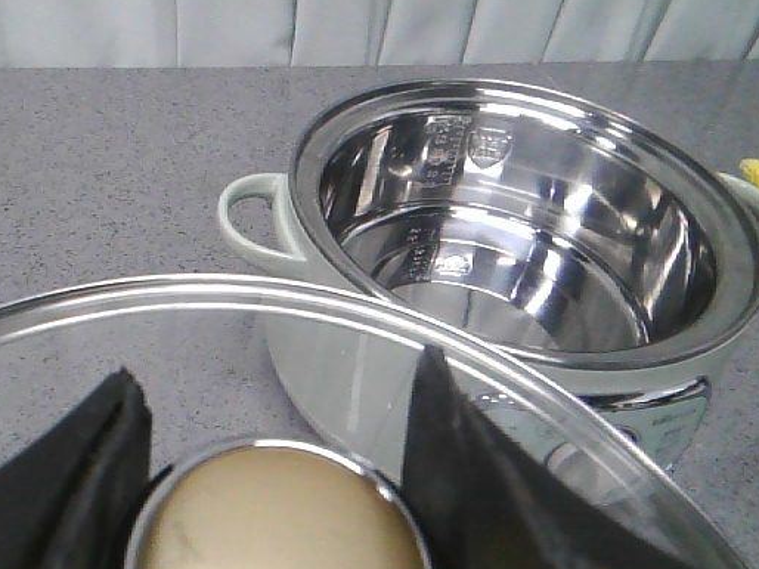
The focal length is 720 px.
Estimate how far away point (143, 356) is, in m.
0.438
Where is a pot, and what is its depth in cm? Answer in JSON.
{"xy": [517, 212], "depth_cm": 47.3}
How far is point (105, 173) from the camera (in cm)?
58.6
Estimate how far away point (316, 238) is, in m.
0.333
